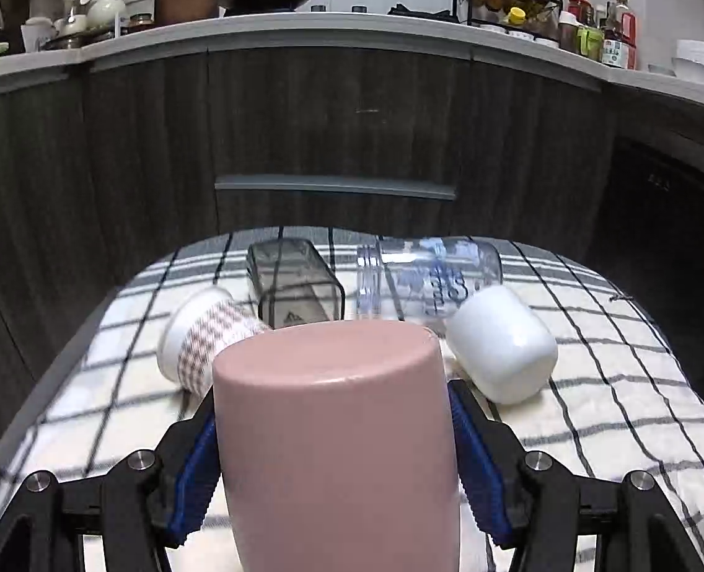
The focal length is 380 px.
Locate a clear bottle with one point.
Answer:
(430,278)

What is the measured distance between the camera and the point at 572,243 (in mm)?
934

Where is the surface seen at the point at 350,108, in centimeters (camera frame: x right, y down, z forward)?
(-0.1, -39.6, 78.7)

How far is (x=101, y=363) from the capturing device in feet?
0.837

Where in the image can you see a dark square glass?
[293,284]

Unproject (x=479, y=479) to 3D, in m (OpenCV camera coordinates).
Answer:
(0.030, 0.044, 0.076)

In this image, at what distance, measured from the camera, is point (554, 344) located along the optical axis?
0.771 ft

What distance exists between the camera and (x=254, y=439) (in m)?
0.074

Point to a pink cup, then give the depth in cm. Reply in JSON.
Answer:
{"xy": [336, 489], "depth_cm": 7.0}

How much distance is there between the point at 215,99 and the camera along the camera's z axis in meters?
0.766

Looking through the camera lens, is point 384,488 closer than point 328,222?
Yes

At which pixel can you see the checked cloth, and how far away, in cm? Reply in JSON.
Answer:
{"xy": [622, 427], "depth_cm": 22.5}

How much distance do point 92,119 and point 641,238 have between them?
4.523 feet

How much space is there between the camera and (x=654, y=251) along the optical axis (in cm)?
62.9

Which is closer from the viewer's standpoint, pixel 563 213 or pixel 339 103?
pixel 339 103

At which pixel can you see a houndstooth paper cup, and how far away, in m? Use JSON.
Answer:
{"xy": [200, 343], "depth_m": 0.206}

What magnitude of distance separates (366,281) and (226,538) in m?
0.214

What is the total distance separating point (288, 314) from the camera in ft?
1.008

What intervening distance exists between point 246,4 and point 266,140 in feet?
1.520

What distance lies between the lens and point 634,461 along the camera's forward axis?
0.197 meters

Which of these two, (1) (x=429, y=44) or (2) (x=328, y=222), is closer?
(1) (x=429, y=44)

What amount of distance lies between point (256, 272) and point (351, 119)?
62.8 centimetres

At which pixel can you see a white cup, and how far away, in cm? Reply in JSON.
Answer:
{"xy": [501, 352], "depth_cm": 23.1}
